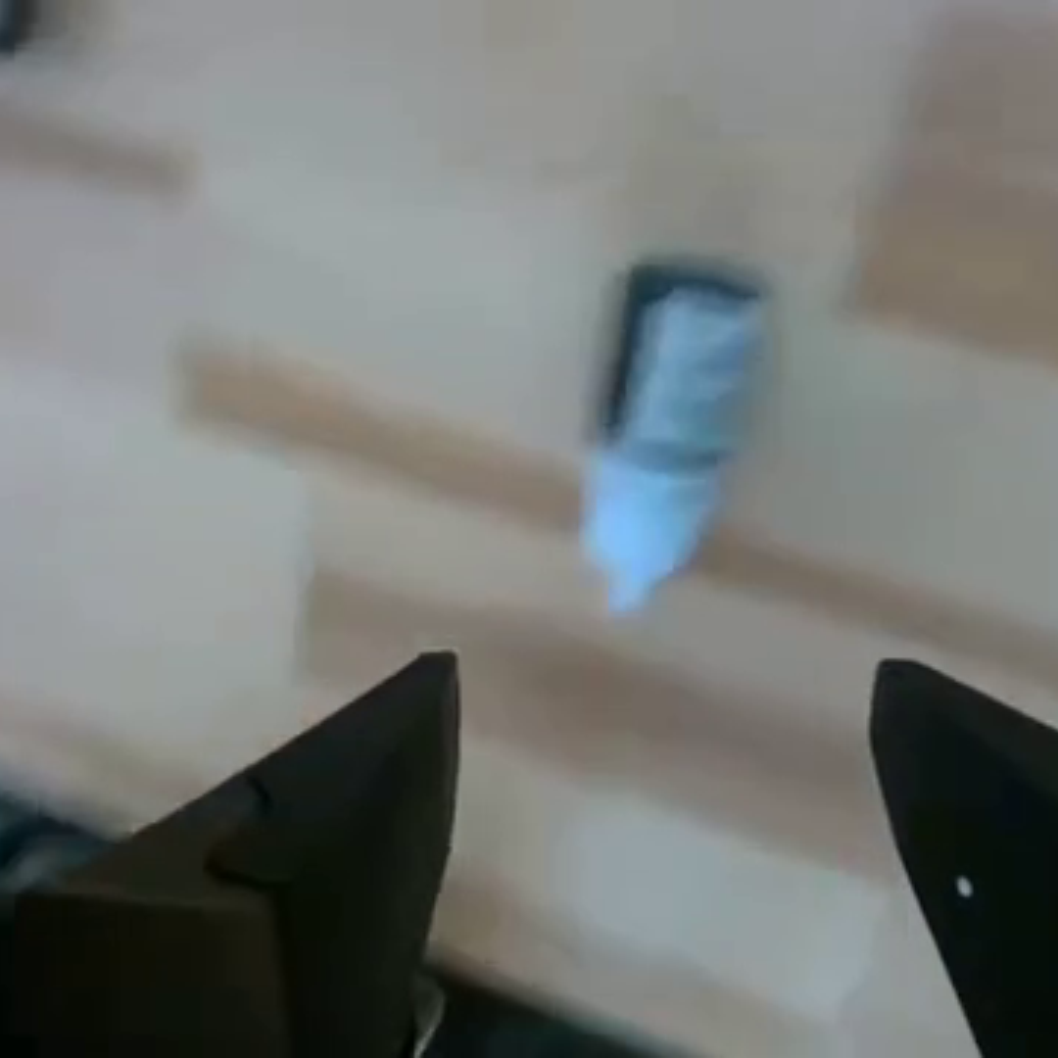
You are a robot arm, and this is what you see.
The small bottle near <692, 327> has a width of 1.9 cm.
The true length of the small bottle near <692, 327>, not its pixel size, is 5.2 cm.
